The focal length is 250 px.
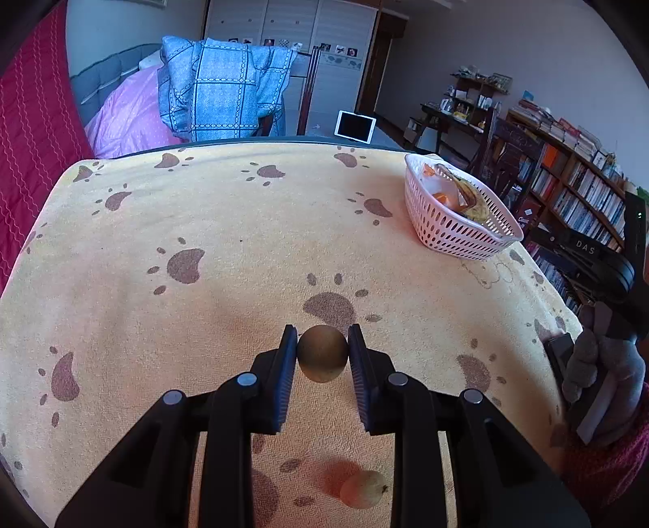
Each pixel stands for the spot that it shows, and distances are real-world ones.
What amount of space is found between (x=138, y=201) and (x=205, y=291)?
7.06 inches

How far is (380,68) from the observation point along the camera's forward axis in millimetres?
3716

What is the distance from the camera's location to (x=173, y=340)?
0.161m

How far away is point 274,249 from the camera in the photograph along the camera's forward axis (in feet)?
0.801

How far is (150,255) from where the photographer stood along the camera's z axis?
0.207 metres

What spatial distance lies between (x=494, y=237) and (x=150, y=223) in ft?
1.232

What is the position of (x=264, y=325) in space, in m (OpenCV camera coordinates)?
(-0.045, 0.045, 0.189)

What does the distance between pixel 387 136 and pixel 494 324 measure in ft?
7.121

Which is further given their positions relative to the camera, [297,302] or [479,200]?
[479,200]

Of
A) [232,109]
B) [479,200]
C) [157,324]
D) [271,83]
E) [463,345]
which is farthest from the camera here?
[271,83]

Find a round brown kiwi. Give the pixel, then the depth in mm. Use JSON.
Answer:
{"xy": [323, 358], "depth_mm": 106}

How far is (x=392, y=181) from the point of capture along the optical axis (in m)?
0.401

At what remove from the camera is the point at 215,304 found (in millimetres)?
191

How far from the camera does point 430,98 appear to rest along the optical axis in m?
2.724

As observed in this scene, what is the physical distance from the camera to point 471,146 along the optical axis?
2296mm

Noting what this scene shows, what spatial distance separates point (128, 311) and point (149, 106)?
1.089m

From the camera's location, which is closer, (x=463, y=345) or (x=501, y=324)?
(x=463, y=345)

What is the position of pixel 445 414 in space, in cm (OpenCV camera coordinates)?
(3.8, 4.5, 6.0)
